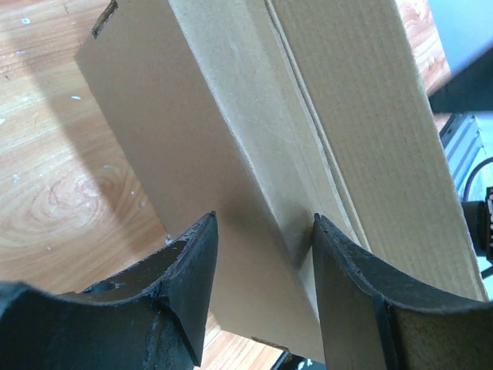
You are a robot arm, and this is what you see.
Find the left/right offset of the box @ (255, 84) relative to the tips of the gripper. Tell me briefly.
Answer:
About 0.003 m left.
Along the gripper's forward direction, how far do the fingertips have left to the box? Answer in a sentence.
Answer:
I'd say 0.030 m.
